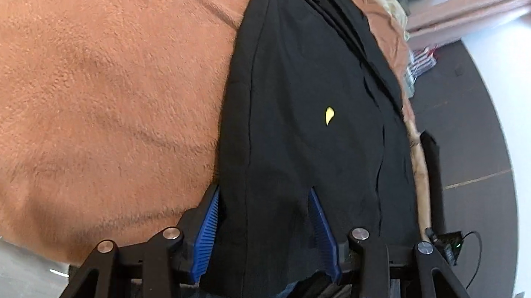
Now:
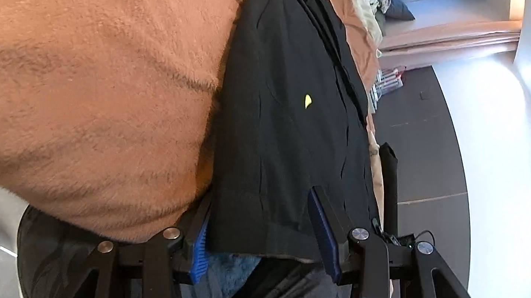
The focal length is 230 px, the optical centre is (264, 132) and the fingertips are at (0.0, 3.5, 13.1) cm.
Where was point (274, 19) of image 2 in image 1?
[273, 37]
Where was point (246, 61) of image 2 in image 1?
[246, 99]
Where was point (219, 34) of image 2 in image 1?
[220, 77]
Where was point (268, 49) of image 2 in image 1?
[272, 75]
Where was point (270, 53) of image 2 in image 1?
[275, 78]
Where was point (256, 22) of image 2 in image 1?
[253, 48]
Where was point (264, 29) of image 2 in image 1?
[264, 52]
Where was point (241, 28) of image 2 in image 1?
[236, 61]
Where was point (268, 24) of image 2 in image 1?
[268, 45]
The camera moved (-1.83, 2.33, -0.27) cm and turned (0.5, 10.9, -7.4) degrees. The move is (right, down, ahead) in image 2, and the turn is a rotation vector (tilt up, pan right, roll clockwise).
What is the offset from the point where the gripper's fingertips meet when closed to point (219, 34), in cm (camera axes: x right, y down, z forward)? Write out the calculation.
Match in image 1: (220, 77)
Lens distortion: small
Corrected for the turn = (220, 77) rotated by (-0.5, -10.9, 7.4) degrees = (181, 68)
Shift in x = 181 - 219 = -38 px
Pixels from centre = 181 - 264 = -83 px
Depth = (focal length · move right - pixels from centre · move ahead) / shift = (230 · (-1.83) - (-83) · (-0.27)) / (-38) = (-420.9 - 22.41) / (-38) = -443.31 / (-38) = 11.7 cm
Right of the camera ≈ -2.5 cm
Down from the camera ≈ -5.4 cm
Offset = (right, down, depth) - fingertips = (-2.5, -5.4, 11.7) - (0.0, 3.5, 13.1) = (-2.5, -8.9, -1.4) cm
If I closed now, would that point be between the fingertips? no
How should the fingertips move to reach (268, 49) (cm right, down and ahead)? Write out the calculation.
Match in image 1: (272, 75)
Lens distortion: too large to triangulate
Depth by eye ≈ 15.9 cm
Right of the camera ≈ 0.3 cm
Down from the camera ≈ -6.1 cm
Offset = (right, down, depth) - fingertips = (0.3, -6.1, 15.9) - (0.0, 3.5, 13.1) = (0.3, -9.6, 2.8) cm
If I closed now, would that point be between the fingertips? no
